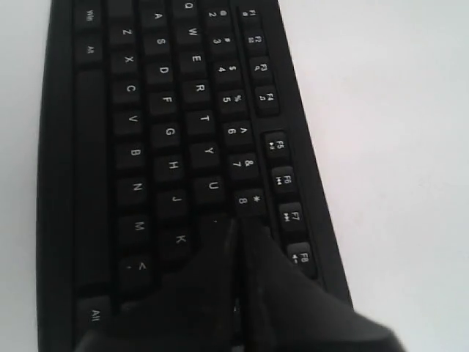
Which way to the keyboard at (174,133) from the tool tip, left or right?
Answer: left
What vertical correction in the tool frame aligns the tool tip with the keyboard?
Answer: 0.021 m up
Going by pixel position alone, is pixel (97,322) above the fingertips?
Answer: no
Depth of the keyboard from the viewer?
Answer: roughly 0.192 m
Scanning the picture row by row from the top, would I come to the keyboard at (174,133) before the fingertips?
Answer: yes
